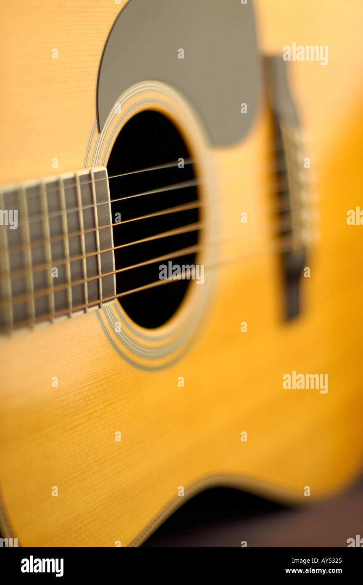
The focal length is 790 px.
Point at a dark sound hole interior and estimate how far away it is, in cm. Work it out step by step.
Position in the image: (137, 156)
Endpoints: (149, 110), (151, 328)
Size in the image = √((151 - 149)² + (328 - 110)²) = 218 px
Actual size ≈ 10.0 cm
Depth = focal length · actual size / size in the image = 790 · 10.0 / 218 = 36.2 cm
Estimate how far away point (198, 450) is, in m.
0.37
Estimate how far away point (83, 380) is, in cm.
31.1
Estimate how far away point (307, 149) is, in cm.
41.3
